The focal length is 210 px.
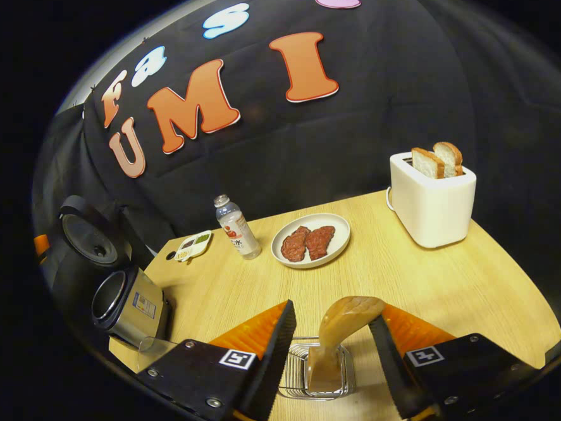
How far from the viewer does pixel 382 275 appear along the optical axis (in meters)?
0.314

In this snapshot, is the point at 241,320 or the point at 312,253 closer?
the point at 241,320

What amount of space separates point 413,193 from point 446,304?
0.228 meters

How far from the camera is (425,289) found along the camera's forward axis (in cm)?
24.4

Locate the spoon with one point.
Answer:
(339, 335)

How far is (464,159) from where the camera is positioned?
478 millimetres

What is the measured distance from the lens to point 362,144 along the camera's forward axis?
0.554 metres

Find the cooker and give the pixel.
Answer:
(124, 304)

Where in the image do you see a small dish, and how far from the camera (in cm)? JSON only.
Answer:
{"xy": [193, 245], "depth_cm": 71.6}

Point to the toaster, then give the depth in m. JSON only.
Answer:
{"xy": [431, 206], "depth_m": 0.262}

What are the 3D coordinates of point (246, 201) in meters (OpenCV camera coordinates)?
(-0.126, -0.039, 0.736)

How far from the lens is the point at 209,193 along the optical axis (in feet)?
2.448

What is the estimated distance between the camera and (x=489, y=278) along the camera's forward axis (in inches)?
7.09

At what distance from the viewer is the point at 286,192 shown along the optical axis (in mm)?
689

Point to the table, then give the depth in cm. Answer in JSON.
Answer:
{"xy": [465, 285], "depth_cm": 20.3}

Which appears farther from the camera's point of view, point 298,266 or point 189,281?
point 189,281

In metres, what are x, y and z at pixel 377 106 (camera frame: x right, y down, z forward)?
(0.268, -0.359, 0.480)

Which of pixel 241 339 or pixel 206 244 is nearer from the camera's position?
pixel 241 339

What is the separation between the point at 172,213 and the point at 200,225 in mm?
153

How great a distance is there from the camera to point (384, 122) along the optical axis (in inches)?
19.78

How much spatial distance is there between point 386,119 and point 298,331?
64.8cm

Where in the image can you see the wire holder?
(295, 376)

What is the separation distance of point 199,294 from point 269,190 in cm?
43.4
